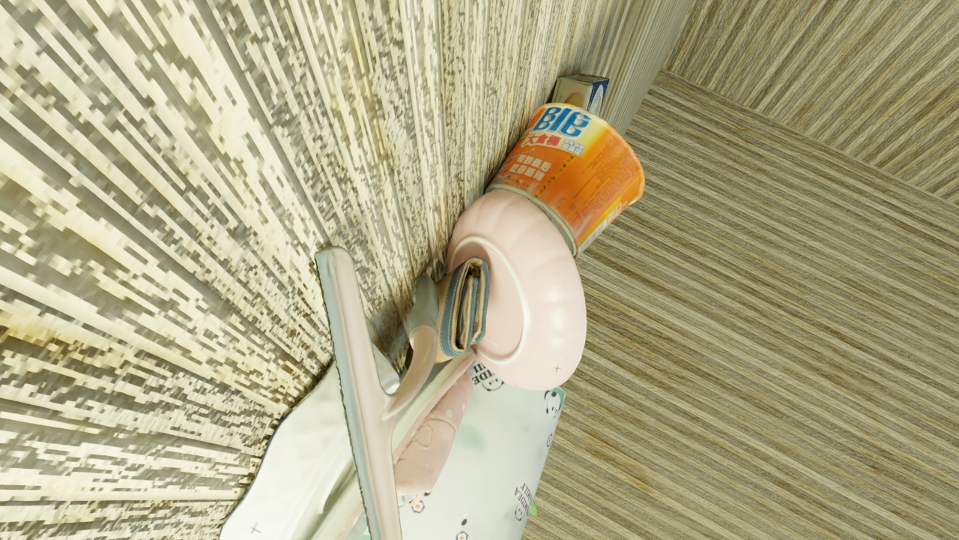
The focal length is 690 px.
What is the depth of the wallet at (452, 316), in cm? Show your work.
Opposite edges: (478, 257), (435, 363)
Physical span ≈ 10.5 cm
Apparent span = sqrt((478 - 435)^2 + (363 - 257)^2) = 114 px
Distance = focal length * physical span / apparent span = 690 * 10.5 / 114 = 63.6 cm
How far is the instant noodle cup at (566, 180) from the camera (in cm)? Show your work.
Opposite edges: (532, 117), (639, 198)
Physical span ≈ 14.5 cm
Apparent span = sqrt((639 - 532)^2 + (198 - 117)^2) = 134 px
Distance = focal length * physical span / apparent span = 690 * 14.5 / 134 = 74.7 cm
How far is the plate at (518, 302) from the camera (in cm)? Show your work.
Opposite edges: (486, 193), (553, 388)
Physical span ≈ 19.1 cm
Apparent span = sqrt((553 - 486)^2 + (388 - 193)^2) = 206 px
Distance = focal length * physical span / apparent span = 690 * 19.1 / 206 = 64.0 cm
